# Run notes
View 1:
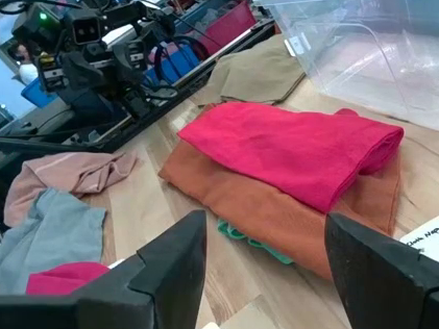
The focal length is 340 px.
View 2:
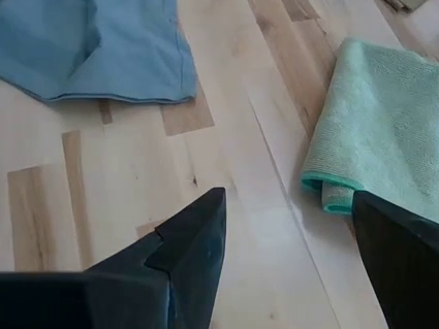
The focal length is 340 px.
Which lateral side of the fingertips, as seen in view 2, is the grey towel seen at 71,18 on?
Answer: left
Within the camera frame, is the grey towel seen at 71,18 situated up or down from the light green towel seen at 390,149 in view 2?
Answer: up
